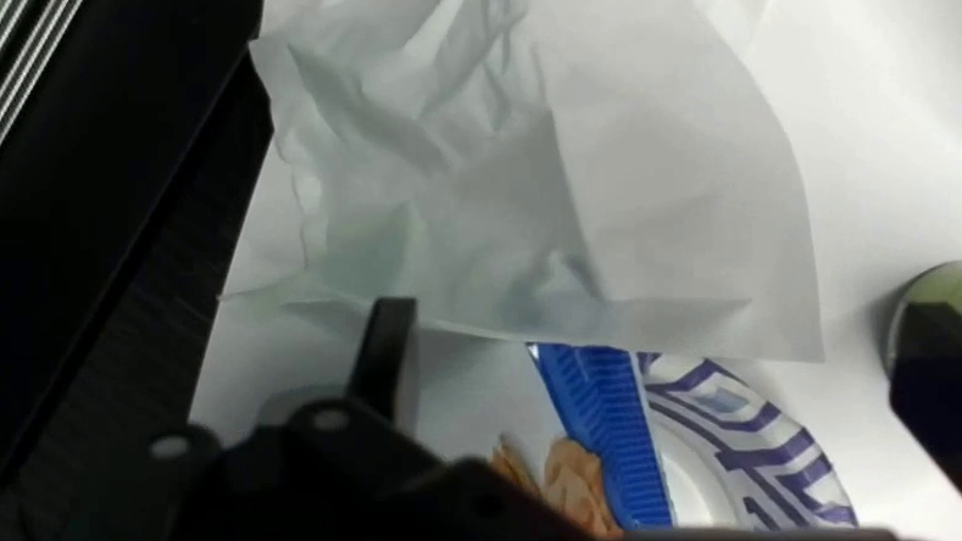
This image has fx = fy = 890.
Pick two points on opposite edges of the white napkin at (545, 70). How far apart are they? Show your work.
True size: about 14.4 cm
Endpoints: (256, 65), (749, 74)
Size in the image = sqrt((749 - 256)^2 + (74 - 65)^2) = 493 px
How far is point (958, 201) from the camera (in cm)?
26.4
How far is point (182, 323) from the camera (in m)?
1.135
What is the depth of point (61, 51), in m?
0.287
